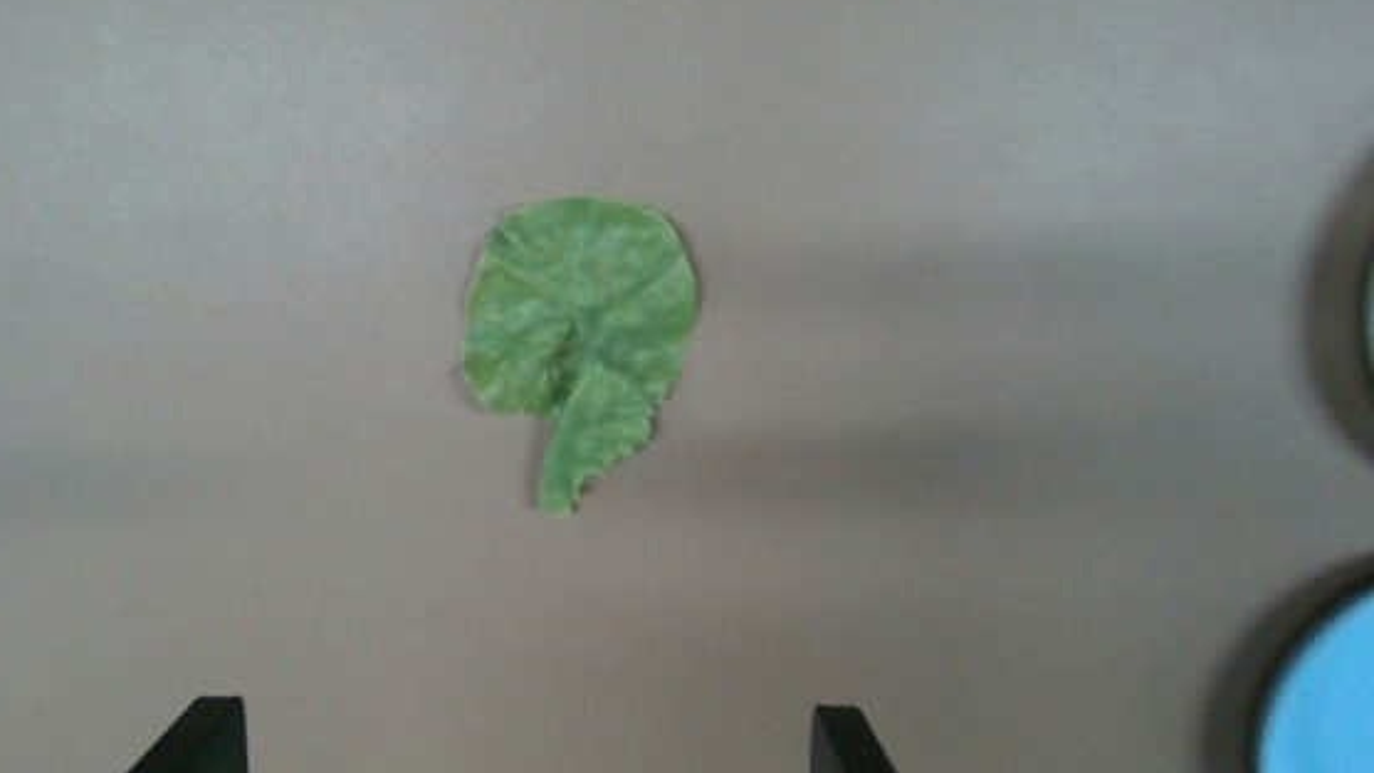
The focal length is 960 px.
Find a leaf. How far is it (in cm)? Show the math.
Location: (586, 292)
Opposite edges: (467, 316), (671, 384)
Apparent size = √((671 − 467)² + (384 − 316)²) = 215 px
True size ≈ 10.0 cm
Depth = focal length × true size / apparent size = 960 × 10.0 / 215 = 44.7 cm
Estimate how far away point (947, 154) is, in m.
0.432
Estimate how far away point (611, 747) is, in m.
0.490
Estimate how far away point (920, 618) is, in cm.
47.6
